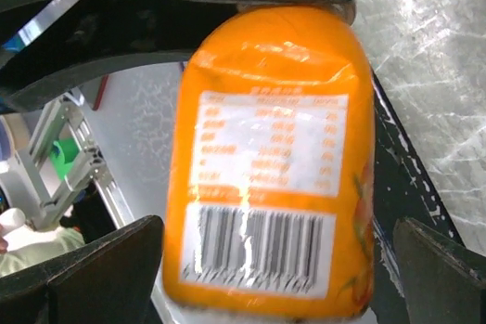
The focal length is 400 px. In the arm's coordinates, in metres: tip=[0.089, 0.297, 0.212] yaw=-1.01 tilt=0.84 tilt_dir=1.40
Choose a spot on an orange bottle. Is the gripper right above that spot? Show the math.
Orange bottle: pixel (269, 244)
Spot straight below the gripper: (464, 126)
Offset right in the image ≈ 0.032 m (measured in the arm's xy plane; from this camera angle, the point appears left of the landing spot)
Offset up in the image ≈ 0.020 m (measured in the arm's xy plane; from this camera angle, the point appears below the landing spot)
Image right, in the arm's axes = (cos(yaw), sin(yaw)) = (cos(-1.01), sin(-1.01)) = (0.532, -0.847)
Image up, in the arm's axes = (-sin(yaw), cos(yaw)) = (0.847, 0.532)
Move = offset right × image right + offset up × image up = 0.032 × (0.532, -0.847) + 0.020 × (0.847, 0.532) = (0.034, -0.016) m
Target = tip + move = (0.089, 0.297) + (0.034, -0.016) = (0.123, 0.281) m
Distance to move = √(0.034² + (-0.016)²) = 0.038 m
Lined up (within 0.02 m)? 0.038 ≥ 0.02, so no
